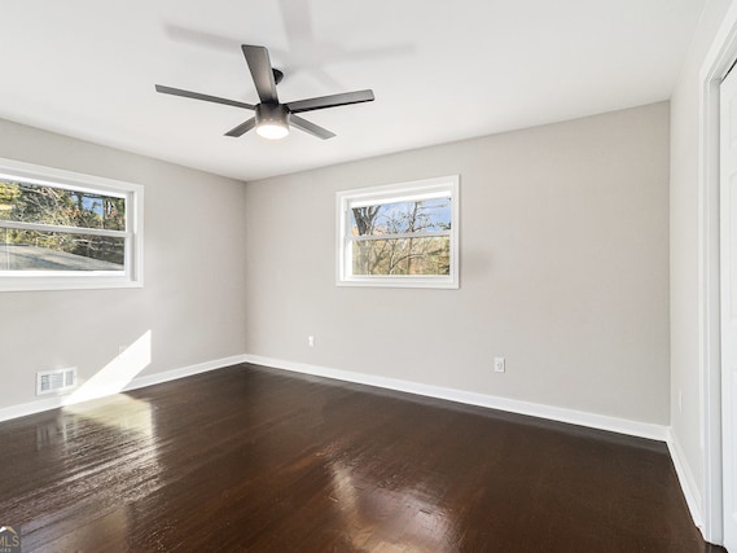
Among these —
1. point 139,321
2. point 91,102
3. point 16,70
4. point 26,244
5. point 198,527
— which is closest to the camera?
point 198,527

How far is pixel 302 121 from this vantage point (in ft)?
8.59

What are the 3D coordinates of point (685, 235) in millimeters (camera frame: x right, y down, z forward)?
(1850, -242, 2355)

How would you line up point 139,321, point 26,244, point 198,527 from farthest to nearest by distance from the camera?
point 139,321 > point 26,244 > point 198,527

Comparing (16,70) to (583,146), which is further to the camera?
(583,146)

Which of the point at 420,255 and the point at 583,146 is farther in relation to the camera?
the point at 420,255

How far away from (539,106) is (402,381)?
9.22 ft

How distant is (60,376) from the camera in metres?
3.50

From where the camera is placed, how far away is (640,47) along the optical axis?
2287 mm

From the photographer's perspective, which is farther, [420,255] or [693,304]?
[420,255]

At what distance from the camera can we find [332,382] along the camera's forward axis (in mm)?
4385

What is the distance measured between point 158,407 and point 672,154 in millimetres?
4638

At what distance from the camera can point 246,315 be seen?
5362 mm

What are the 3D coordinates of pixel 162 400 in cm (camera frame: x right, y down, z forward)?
(-201, 121, 372)

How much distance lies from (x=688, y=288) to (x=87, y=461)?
12.5 feet

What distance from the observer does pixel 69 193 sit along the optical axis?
3677mm

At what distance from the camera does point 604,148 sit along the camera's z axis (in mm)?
3177

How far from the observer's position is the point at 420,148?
4.04 m

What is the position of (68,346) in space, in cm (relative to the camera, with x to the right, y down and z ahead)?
(-284, 66, 356)

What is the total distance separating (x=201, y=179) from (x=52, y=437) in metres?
3.12

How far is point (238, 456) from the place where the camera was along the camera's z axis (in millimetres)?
2597

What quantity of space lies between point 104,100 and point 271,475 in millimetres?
2914

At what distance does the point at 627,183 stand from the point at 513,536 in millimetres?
2647
